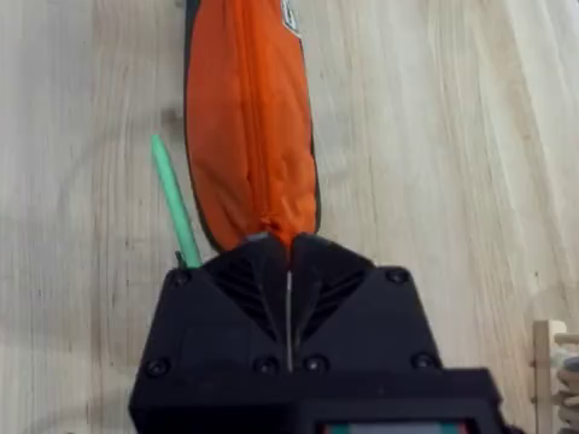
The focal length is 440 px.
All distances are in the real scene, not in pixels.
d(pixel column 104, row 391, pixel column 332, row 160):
8.5 inches.
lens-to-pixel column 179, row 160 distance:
12.0 inches.
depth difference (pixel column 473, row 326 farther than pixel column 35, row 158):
1.8 inches.
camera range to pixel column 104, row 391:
10.4 inches.
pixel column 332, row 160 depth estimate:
13.2 inches.
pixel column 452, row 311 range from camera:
13.0 inches.
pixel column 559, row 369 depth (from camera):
12.5 inches.
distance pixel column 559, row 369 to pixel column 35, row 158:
15.3 inches.
